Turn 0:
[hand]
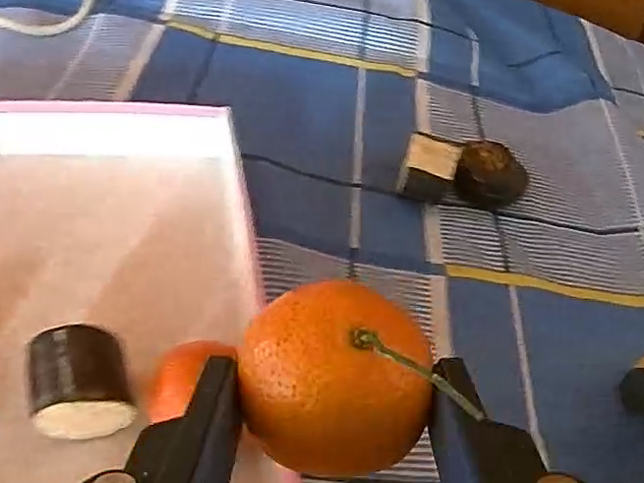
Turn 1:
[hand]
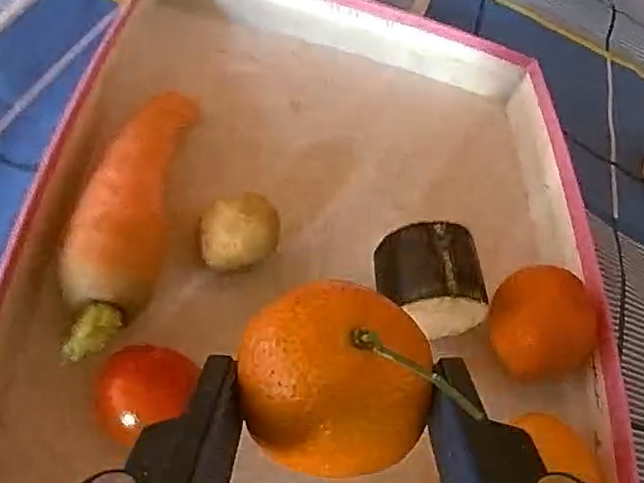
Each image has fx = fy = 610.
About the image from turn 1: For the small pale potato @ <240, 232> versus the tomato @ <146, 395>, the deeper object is the small pale potato.
